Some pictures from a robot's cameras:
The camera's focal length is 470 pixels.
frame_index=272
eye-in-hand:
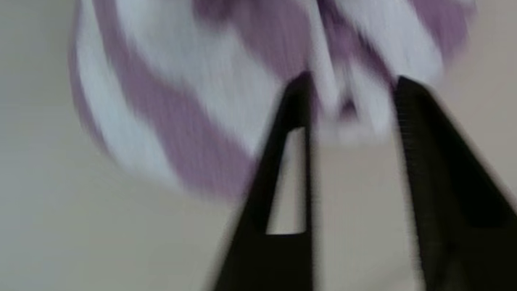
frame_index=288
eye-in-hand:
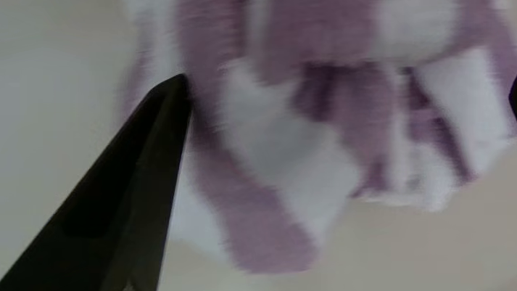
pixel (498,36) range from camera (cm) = 17.2
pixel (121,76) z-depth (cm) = 19.1
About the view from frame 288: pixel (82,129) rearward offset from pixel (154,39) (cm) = 2.7
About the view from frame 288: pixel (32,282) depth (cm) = 7.4
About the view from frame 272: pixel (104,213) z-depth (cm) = 23.9
